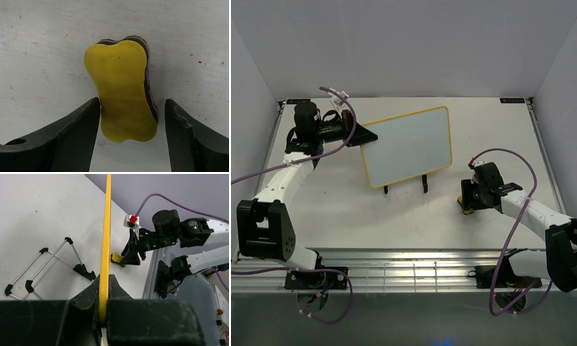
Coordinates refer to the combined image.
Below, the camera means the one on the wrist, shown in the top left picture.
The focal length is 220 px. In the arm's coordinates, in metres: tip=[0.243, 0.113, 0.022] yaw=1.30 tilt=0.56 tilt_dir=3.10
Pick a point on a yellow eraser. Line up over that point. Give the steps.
Yellow eraser: pixel (123, 90)
Going straight down, the gripper lands at: (131, 104)
Gap right in the picture ≈ -0.004 m
Gap up in the picture ≈ 0.013 m
Picture right, in the arm's axes = (cos(yaw), sin(yaw)) = (cos(1.30), sin(1.30)) = (0.267, 0.964)
Picture up, in the arm's axes = (-sin(yaw), cos(yaw)) = (-0.964, 0.267)
Move = gap right × picture right + gap up × picture up = -0.004 × (0.267, 0.964) + 0.013 × (-0.964, 0.267) = (-0.014, 0.000) m
Target = tip + move = (0.243, 0.113) + (-0.014, 0.000) = (0.229, 0.113) m
Length of the move = √((-0.014)² + 0.000²) = 0.014 m
Already lined up (within 0.02 m)? 0.014 < 0.02, so yes
